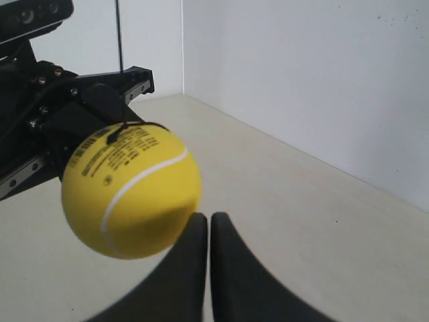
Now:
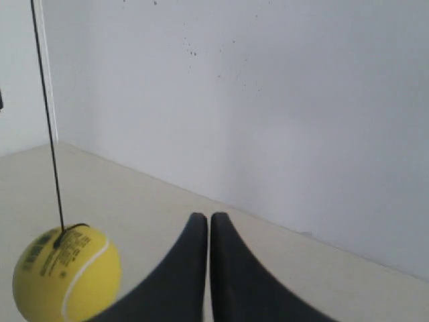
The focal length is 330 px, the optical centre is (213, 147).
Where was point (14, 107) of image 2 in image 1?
[148, 55]
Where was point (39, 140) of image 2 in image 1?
[167, 91]
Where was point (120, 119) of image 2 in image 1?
[246, 73]
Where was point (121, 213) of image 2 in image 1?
[237, 171]
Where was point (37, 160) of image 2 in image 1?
[163, 109]
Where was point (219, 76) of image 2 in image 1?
[378, 18]
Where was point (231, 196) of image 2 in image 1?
[368, 172]
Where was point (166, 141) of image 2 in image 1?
[294, 99]
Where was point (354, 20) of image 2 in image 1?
out of view
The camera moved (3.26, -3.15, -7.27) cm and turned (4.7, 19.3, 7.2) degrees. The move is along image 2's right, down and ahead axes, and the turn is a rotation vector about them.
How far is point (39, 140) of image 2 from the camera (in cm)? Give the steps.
Match in image 1: (167, 91)
Lens distortion: small
Corrected for the turn = (167, 91) rotated by (-4.7, -19.3, -7.2) degrees = (39, 128)
Shift in y = 128 - 140 = -12 px
Pixels from centre = 128 - 147 = -19 px
Depth = (focal length * move down - pixels from centre * move ahead) / shift = (330 * (-3.15) - (-19) * (-7.27)) / (-12) = (-1039.5 - 138.13) / (-12) = -1177.63 / (-12) = 98.1 cm
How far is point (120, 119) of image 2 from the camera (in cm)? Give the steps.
Match in image 1: (246, 73)
Lens distortion: small
Corrected for the turn = (246, 73) rotated by (-4.7, -19.3, -7.2) degrees = (126, 103)
Shift in y = 103 - 119 = -16 px
Pixels from centre = 103 - 147 = -44 px
Depth = (focal length * move down - pixels from centre * move ahead) / shift = (330 * (-3.15) - (-44) * (-7.27)) / (-16) = (-1039.5 - 319.88) / (-16) = -1359.38 / (-16) = 85.0 cm
